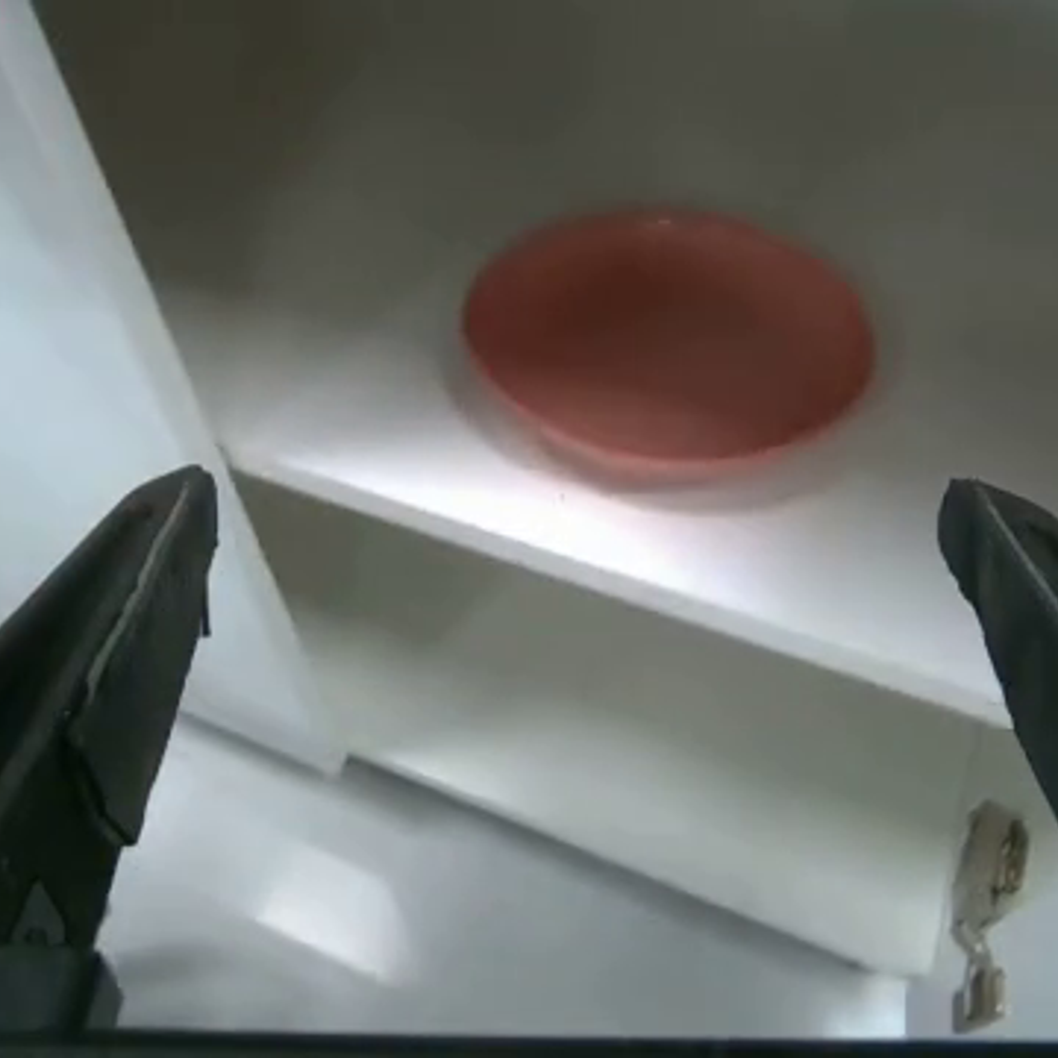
Query: How far from the camera would you say the red plate is?
Result: 41.7 centimetres.
Query: With the gripper opened to 10 centimetres, will the red plate fit between the fingers? (yes/no)
Result: no
